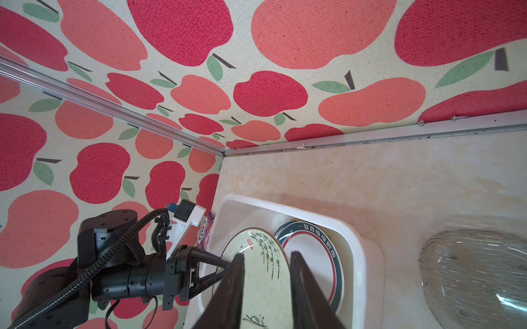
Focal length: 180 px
The distance from the fingertips to the plate seen at (299, 235) is 349mm.
